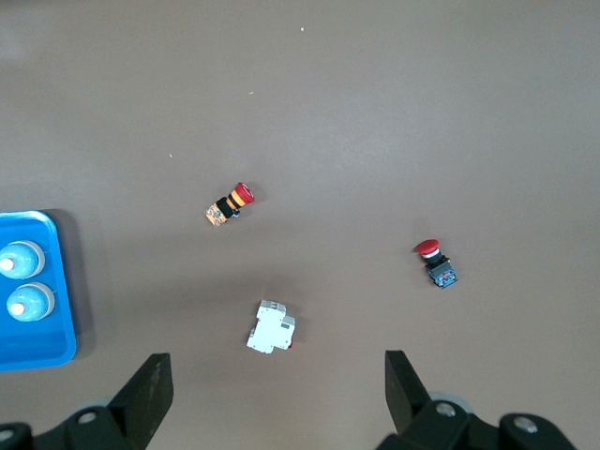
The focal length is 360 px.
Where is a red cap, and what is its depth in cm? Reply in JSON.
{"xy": [245, 192], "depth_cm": 57.3}
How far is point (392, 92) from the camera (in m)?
0.586
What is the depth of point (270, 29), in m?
0.571
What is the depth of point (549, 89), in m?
0.588
